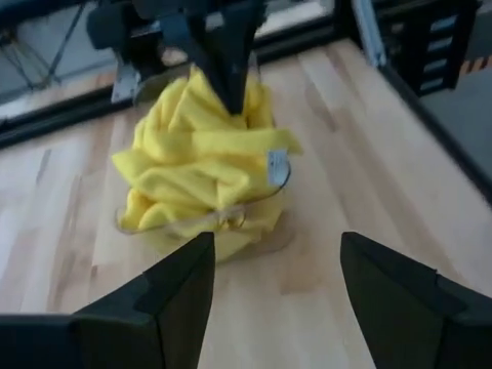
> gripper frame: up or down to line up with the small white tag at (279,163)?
down
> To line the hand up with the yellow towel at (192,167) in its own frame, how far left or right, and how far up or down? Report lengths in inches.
left by 2.6; down by 1.4
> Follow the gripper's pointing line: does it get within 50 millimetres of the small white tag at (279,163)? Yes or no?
yes
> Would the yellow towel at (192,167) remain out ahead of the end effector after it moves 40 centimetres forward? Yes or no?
no
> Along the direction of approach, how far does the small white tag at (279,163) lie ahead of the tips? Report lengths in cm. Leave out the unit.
19.4
